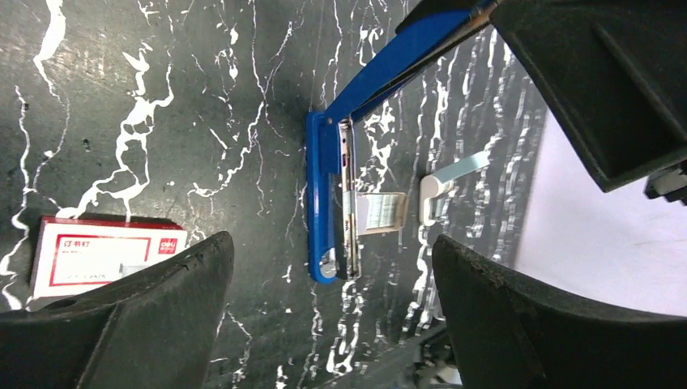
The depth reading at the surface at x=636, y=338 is 47 mm.
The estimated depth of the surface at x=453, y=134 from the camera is 443 mm.
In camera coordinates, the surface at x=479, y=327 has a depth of 98 mm.
